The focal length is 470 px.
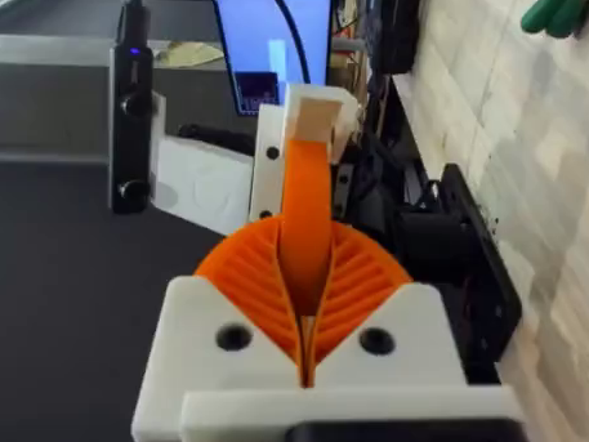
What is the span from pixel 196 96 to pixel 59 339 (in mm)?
1874

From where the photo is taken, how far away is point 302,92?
0.777ft

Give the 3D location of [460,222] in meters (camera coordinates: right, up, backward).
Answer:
(0.152, -0.001, -0.432)

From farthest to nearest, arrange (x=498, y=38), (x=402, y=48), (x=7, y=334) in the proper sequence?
1. (x=7, y=334)
2. (x=402, y=48)
3. (x=498, y=38)

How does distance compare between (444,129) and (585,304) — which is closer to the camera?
(585,304)

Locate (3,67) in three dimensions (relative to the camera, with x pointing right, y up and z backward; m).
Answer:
(-2.050, 1.082, -3.274)

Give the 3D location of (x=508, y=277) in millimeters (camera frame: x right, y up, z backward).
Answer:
(166, -44, -370)

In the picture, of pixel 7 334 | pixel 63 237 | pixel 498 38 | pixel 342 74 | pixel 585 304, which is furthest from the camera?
pixel 63 237

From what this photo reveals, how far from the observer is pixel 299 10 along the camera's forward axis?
59.99 inches

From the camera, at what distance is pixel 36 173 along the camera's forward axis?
3563 millimetres

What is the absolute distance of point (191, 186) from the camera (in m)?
0.339

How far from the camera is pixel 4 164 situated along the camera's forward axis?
3.619 meters

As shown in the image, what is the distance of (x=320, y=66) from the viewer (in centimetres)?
176.8

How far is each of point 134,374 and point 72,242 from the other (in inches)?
42.74

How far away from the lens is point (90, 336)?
267.1 centimetres

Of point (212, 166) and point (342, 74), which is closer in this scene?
point (212, 166)

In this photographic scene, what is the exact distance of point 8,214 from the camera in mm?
3271

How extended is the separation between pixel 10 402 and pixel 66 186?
161.9cm

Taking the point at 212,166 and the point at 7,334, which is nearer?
the point at 212,166

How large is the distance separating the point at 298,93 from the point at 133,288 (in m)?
2.895

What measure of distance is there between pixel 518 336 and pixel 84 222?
3322mm

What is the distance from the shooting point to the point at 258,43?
5.437 feet

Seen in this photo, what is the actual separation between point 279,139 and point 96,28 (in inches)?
190.82
